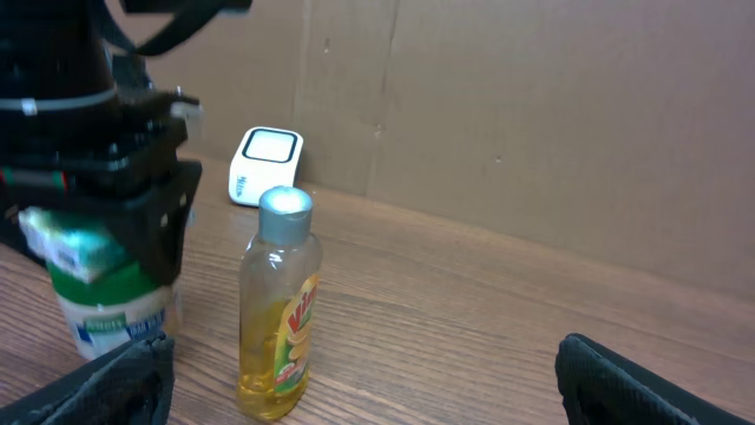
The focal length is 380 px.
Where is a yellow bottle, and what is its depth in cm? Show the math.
Location: (278, 279)
Endpoints: (240, 299), (312, 307)
Apparent size = √((312 - 240)² + (307 - 299)²) = 72 px
True size ≈ 4.4 cm
Depth = focal length × true size / apparent size = 380 × 4.4 / 72 = 23.2 cm
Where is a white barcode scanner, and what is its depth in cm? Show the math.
Location: (268, 152)
Endpoints: (233, 159), (294, 174)
Apparent size = √((294 - 233)² + (174 - 159)²) = 63 px
True size ≈ 8.8 cm
Depth = focal length × true size / apparent size = 380 × 8.8 / 63 = 53.1 cm
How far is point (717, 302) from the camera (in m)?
0.536
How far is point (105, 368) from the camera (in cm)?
7.2
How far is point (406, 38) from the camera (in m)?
0.552
